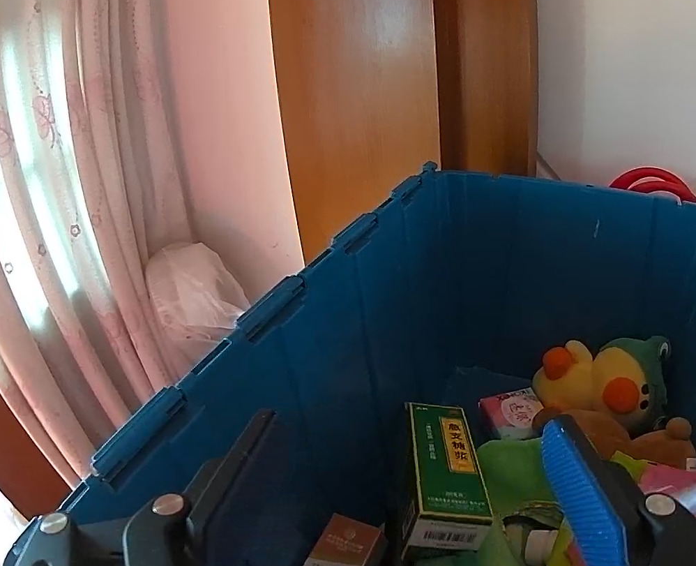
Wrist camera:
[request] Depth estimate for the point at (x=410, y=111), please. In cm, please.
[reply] 57.0
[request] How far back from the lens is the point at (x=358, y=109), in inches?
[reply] 24.3
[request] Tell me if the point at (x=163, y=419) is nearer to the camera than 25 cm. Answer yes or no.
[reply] yes
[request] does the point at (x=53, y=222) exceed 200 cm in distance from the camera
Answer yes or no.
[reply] no
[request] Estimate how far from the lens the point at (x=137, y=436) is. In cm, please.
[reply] 17.5
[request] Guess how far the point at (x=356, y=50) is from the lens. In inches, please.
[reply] 22.5
